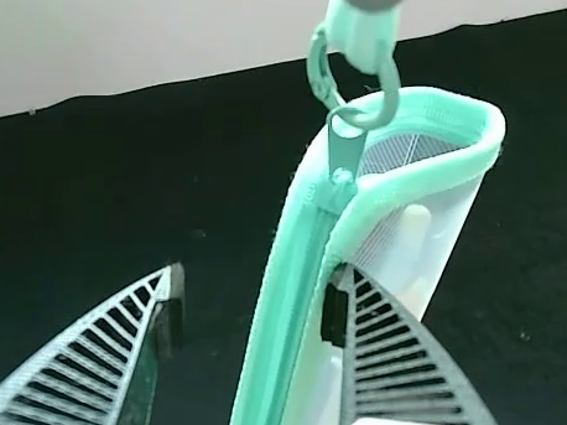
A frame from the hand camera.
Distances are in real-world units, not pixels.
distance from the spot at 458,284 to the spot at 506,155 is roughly 12 cm
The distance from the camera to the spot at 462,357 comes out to 36 cm.
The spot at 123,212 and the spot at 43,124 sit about 10 cm from each other.
